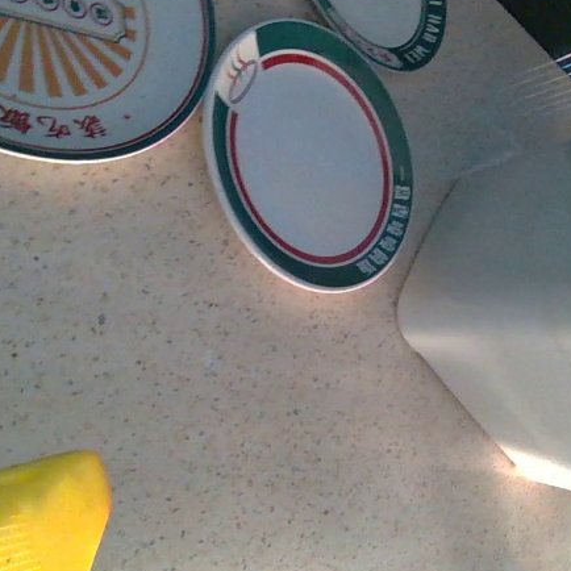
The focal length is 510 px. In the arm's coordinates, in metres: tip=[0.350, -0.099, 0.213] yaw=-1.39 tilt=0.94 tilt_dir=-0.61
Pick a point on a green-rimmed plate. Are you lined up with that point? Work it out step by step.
Green-rimmed plate: at (392, 20)
Going straight down, the gripper lands at: (45, 409)
Offset right in the image ≈ 0.235 m
Offset up in the image ≈ 0.305 m
Image right, in the arm's axes = (cos(yaw), sin(yaw)) = (cos(-1.39), sin(-1.39)) = (0.180, -0.984)
Image up, in the arm's axes = (-sin(yaw), cos(yaw)) = (0.984, 0.180)
Move = offset right × image right + offset up × image up = 0.235 × (0.180, -0.984) + 0.305 × (0.984, 0.180) = (0.342, -0.176) m
Goal = tip + move = (0.350, -0.099) + (0.342, -0.176) = (0.692, -0.275) m
Distance to move = √(0.342² + (-0.176)²) = 0.385 m
Lined up (within 0.02 m)? 0.385 ≥ 0.02, so no
